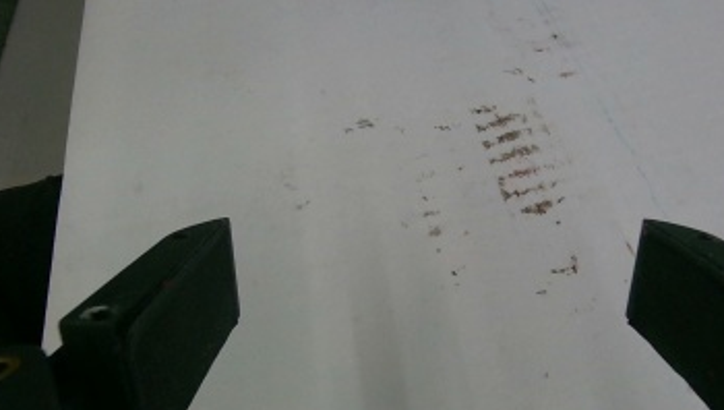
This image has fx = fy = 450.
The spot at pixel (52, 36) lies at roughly 126 cm from the camera.
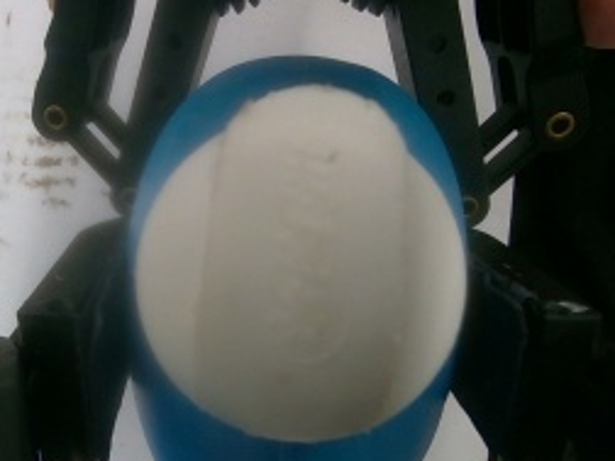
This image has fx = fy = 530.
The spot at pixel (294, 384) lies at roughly 7 cm from the camera.
